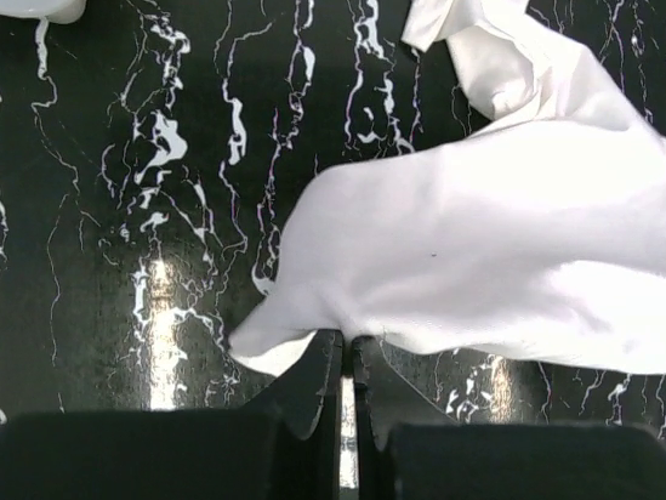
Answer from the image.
Prompt: Work out how far the spot at column 138, row 477 is from the camera's viewpoint.
Response: 3.1 cm.

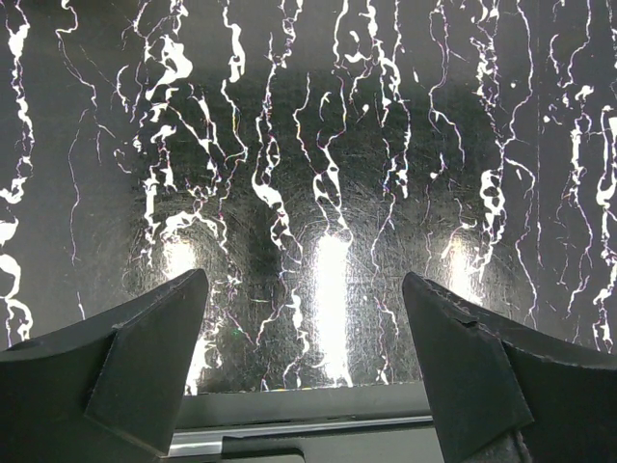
Prompt: Work out how far the spot at column 406, row 229 is from the camera's viewpoint.
Response: 35.3 cm.

